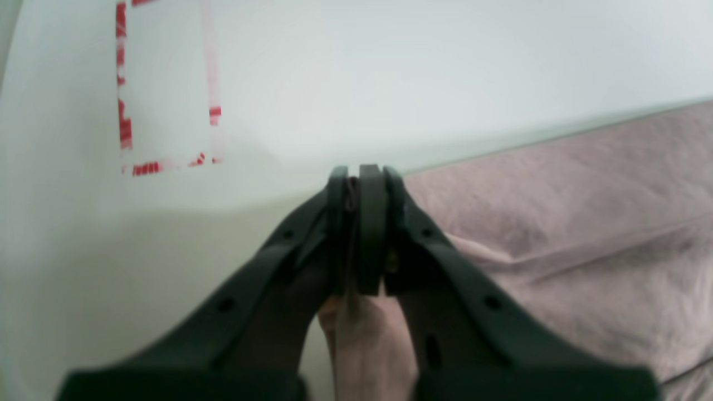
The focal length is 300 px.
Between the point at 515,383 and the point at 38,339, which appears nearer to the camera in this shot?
the point at 515,383

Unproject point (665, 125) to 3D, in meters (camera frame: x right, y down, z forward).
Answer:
(0.201, -0.052, 0.197)

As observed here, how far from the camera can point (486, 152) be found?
21.5cm

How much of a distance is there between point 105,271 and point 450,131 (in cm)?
28.0

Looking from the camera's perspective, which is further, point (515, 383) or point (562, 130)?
point (562, 130)

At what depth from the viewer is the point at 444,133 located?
0.222 metres

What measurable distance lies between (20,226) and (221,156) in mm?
177

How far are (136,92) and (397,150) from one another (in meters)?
0.228

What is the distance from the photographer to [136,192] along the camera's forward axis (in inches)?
9.33

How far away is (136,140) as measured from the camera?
0.247 meters

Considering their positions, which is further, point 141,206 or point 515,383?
point 141,206

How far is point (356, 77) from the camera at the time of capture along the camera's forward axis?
0.240 m

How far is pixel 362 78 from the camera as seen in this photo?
23.9cm

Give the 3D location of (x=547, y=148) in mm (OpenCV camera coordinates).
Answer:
(130, -39, 212)

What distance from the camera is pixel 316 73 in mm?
244

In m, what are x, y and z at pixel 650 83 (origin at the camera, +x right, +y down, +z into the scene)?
(0.195, -0.081, 0.202)

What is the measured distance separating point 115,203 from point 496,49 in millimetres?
318

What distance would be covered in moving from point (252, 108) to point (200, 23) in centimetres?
9.7

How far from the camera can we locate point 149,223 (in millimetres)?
232

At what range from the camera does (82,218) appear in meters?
0.237

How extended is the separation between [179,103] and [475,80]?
0.237 metres
